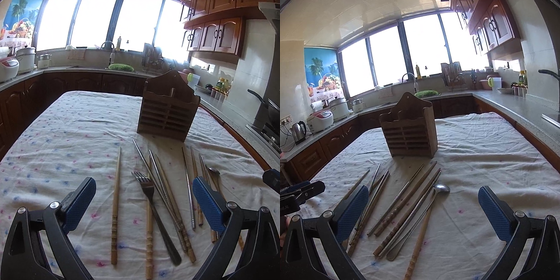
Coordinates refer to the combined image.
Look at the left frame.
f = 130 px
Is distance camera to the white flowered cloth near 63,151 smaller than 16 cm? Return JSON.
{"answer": false}
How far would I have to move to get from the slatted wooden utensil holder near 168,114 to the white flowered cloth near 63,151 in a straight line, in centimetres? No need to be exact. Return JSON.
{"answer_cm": 26}
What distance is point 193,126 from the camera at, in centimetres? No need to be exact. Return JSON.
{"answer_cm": 48}
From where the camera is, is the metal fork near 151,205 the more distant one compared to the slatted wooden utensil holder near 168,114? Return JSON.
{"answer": false}
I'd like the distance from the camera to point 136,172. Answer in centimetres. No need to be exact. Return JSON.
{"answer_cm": 24}
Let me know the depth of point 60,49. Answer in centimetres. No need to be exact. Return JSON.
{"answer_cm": 142}
